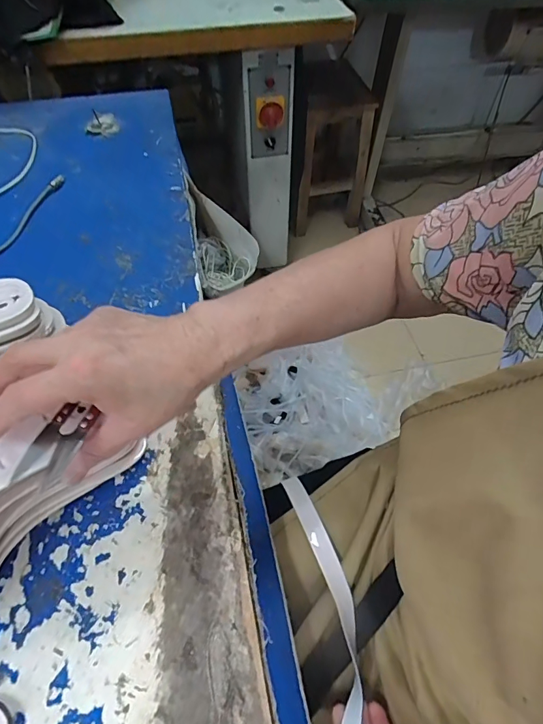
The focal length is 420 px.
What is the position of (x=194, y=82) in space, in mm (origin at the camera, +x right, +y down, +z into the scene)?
(-203, -741, 1118)

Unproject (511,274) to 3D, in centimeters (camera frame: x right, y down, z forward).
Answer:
(15.0, -5.5, 26.4)

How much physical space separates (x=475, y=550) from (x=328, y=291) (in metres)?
0.195

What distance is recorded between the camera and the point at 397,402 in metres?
1.146

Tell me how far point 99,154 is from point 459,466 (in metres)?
0.670

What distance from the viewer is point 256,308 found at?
0.291 meters

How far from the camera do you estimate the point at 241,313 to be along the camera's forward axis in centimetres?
28.5

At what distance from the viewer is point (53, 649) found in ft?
0.966

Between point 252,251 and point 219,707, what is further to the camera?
point 252,251

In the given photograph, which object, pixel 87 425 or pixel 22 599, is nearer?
pixel 87 425

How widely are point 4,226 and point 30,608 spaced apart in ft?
1.504

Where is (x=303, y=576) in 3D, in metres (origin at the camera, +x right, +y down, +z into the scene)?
(0.032, 0.217, 0.426)

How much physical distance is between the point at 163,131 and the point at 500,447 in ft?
2.231

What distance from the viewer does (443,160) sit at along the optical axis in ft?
5.338

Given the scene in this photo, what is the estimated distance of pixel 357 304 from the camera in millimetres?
342

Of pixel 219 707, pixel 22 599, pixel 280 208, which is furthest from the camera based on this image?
pixel 280 208

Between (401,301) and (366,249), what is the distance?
2.20 inches

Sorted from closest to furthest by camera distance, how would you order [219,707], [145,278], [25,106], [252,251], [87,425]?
[87,425], [219,707], [145,278], [252,251], [25,106]

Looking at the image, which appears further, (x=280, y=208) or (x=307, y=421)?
(x=280, y=208)

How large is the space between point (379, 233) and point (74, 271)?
36.9cm

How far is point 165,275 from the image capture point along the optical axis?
0.503m

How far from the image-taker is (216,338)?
10.65 inches

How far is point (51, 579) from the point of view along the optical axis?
320mm
